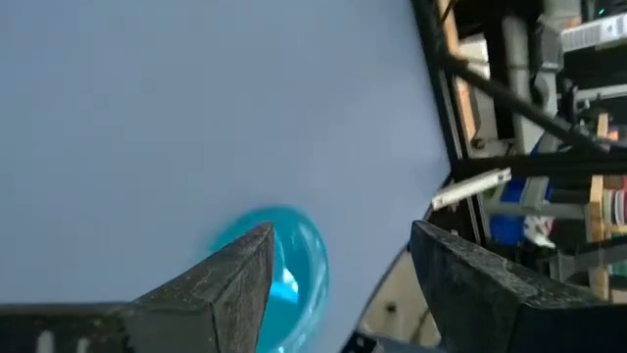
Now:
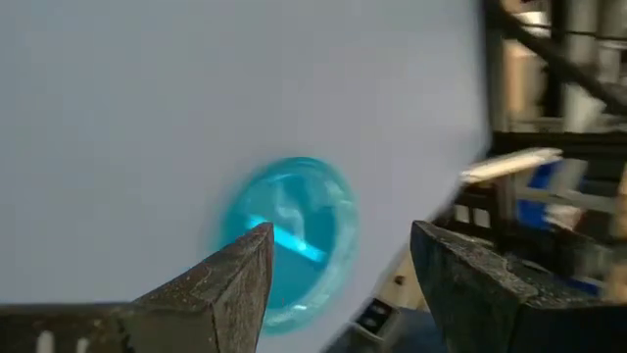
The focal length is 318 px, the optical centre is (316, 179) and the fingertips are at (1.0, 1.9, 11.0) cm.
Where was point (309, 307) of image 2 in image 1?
[291, 349]
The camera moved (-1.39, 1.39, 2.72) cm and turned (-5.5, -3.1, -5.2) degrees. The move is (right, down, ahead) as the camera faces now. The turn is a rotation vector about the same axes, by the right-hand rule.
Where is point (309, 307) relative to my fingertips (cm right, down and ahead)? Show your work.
Match in image 1: (291, 349)
Lens distortion: small
With the camera's turn undone = (291, 349) rotated by (5.5, 3.1, 5.2) degrees = (296, 309)
Disparity in x = 296 - 309 = -13 px
Pixels from centre = 296 - 316 = -20 px
Depth = (focal length · move right - pixels from centre · move ahead) / disparity = (318 · (-1.39) - (-20) · 2.72) / (-13) = (-442.02 - (-54.4)) / (-13) = -387.62 / (-13) = 29.8 cm
Right of the camera = (x - centre x) · depth / focal length = (309 - 316) · 29.8 / 318 = -0.7 cm
Down from the camera = (y - centre y) · depth / focal length = (307 - 179) · 29.8 / 318 = 12.0 cm
From the fingertips = (right, down, depth) - fingertips = (-0.7, 12.0, 29.8) - (1.0, 1.9, 11.0) = (-1.7, 10.1, 18.8) cm
Between the fingers? no
